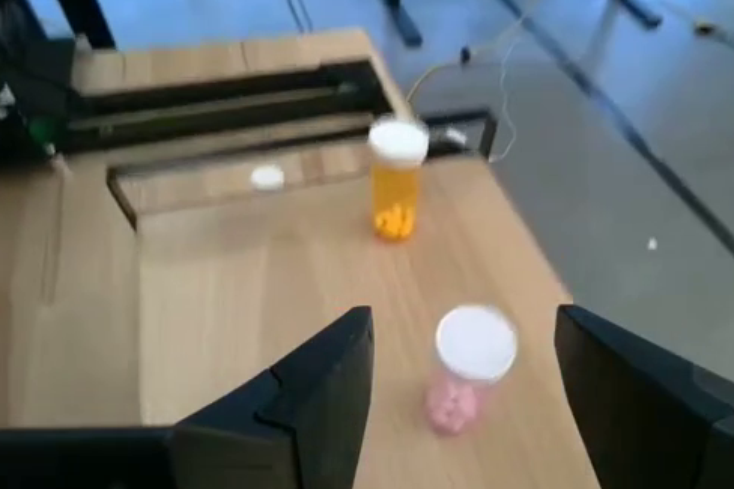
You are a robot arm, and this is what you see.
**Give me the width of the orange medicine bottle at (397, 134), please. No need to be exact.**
2 centimetres

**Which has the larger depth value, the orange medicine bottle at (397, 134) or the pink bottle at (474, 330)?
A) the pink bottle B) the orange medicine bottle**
B)

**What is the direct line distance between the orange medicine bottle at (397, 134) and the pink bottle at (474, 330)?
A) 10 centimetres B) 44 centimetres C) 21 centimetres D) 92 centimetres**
A)

